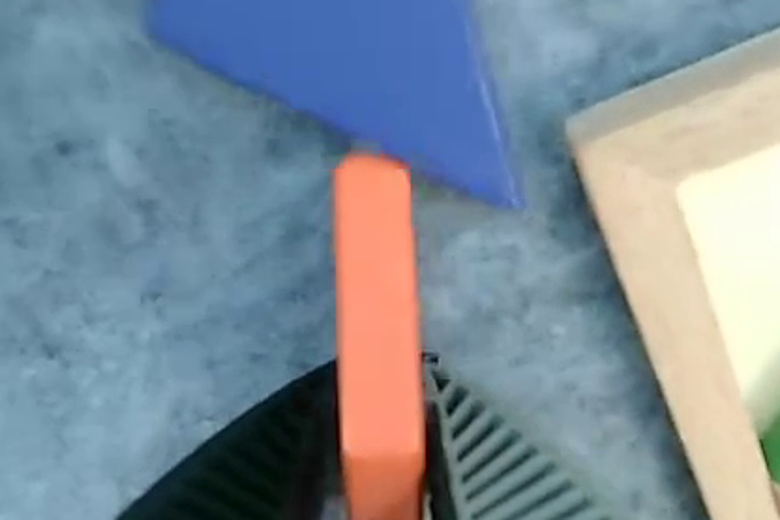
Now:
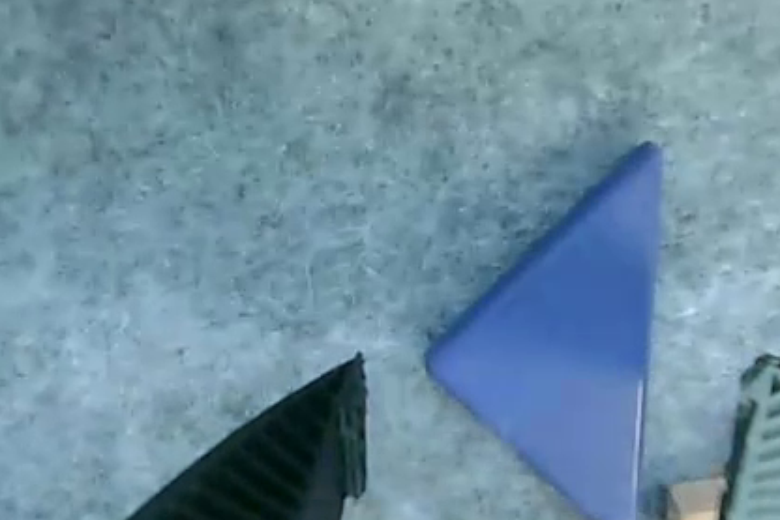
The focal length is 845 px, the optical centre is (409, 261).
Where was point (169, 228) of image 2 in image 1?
out of view
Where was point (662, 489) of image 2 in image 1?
[554, 128]
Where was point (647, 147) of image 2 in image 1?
out of view
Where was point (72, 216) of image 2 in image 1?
out of view
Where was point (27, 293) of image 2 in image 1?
out of view
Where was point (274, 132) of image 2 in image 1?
out of view
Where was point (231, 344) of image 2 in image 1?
out of view
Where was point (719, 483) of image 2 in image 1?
[623, 92]
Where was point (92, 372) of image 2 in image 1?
out of view
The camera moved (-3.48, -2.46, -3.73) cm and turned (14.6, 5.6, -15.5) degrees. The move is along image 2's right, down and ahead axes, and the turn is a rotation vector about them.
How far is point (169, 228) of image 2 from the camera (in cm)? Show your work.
Same point in image 1: out of view, so can't triangulate
Estimated depth ≈ 13.1 cm
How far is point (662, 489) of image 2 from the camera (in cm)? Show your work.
Same point in image 1: (554, 128)
Lens distortion: small
Corrected for the turn = (554, 128) rotated by (-14.6, -5.6, 15.5) degrees = (471, 374)
Parallax in x = 471 - 662 = -191 px
Pixels from centre = 471 - 409 = 62 px
Depth = (focal length · move right - pixels from centre · move ahead) / parallax = (845 · (-3.48) - 62 · (-3.73)) / (-191) = (-2940.6 - (-231.26)) / (-191) = -2709.34 / (-191) = 14.2 cm
